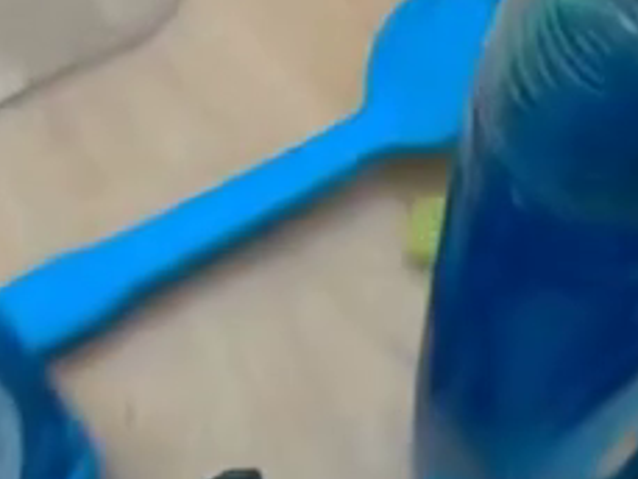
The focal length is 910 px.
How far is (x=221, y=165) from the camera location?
262 millimetres

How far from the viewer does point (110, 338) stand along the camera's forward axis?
9.19 inches

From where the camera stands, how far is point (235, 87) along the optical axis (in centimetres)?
27.8

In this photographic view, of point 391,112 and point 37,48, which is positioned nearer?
point 391,112

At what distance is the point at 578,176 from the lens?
104mm

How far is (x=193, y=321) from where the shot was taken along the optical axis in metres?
0.234

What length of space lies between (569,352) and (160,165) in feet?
0.538

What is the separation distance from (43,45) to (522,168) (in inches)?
8.67

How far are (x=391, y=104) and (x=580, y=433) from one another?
130 millimetres

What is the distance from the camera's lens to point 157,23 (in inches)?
11.64

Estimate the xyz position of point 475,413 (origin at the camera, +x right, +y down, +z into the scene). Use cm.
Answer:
(2.6, 2.9, 14.3)

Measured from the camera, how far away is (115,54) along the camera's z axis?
0.949 feet

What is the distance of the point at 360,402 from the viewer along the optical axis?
217 mm

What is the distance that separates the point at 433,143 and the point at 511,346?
12.2 cm

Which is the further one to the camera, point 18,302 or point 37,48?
point 37,48

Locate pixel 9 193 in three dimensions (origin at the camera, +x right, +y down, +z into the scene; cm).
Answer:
(-8.6, -1.2, 26.3)

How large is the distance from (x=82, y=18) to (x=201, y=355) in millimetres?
129

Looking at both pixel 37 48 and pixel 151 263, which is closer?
pixel 151 263

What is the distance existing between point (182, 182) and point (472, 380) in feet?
0.461

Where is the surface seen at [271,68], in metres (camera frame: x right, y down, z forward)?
(-0.013, -0.051, 0.281)

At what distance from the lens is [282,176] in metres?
0.242
